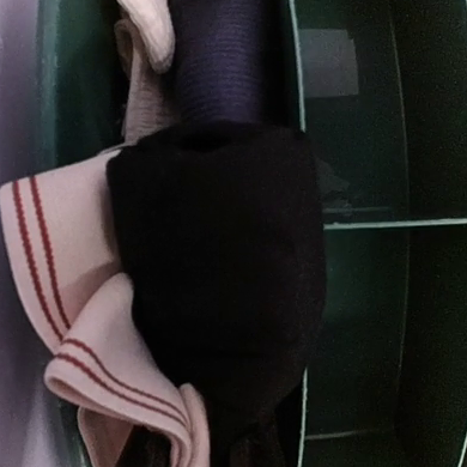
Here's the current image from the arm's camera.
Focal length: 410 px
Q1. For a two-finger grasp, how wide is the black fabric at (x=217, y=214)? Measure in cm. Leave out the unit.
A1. 4.1

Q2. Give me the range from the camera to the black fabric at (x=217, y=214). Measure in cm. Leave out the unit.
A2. 7.5

